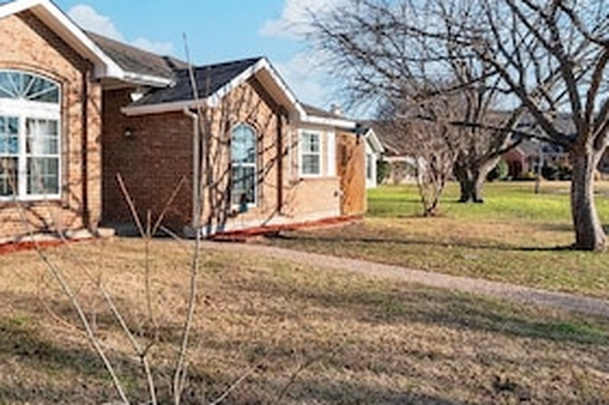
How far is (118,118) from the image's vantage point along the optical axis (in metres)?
15.6

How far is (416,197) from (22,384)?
29.6m

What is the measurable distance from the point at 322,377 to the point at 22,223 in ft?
27.4

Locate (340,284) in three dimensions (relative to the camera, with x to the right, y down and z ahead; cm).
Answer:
(44, 110, 1035)

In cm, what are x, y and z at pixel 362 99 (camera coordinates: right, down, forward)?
(157, -299, 2058)

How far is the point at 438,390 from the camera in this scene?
5903mm

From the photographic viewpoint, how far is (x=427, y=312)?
878 cm

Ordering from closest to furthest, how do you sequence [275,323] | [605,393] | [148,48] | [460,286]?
[605,393] → [275,323] → [460,286] → [148,48]

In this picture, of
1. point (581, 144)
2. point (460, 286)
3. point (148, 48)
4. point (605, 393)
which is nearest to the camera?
point (605, 393)

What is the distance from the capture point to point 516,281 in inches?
455

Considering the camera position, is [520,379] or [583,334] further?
[583,334]

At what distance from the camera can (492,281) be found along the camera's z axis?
452 inches

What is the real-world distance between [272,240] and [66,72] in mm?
5565

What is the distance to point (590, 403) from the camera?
5902 millimetres

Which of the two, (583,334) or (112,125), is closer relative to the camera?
(583,334)

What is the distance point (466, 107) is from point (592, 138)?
1329 cm

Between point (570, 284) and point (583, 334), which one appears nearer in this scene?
point (583, 334)

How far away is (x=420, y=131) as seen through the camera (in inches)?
945

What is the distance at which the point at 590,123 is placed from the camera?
1485cm

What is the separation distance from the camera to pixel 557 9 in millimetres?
14068

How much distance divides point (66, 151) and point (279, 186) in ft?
21.7

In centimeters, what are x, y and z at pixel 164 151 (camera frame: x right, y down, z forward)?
(-304, -110, 1501)

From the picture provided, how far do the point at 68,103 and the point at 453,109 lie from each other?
17.9 metres
